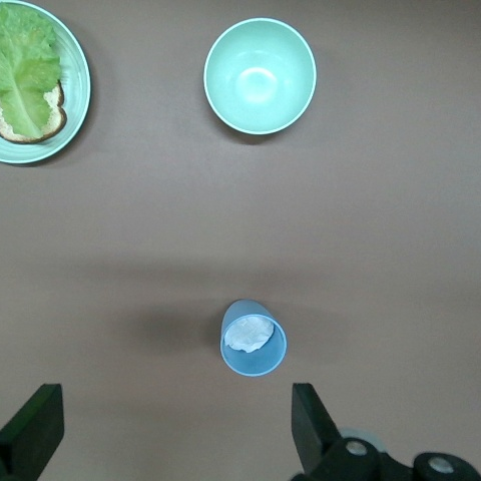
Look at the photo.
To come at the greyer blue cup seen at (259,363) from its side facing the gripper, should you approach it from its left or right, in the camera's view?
Left
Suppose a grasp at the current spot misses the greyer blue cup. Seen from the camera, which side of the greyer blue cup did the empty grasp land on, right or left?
Left
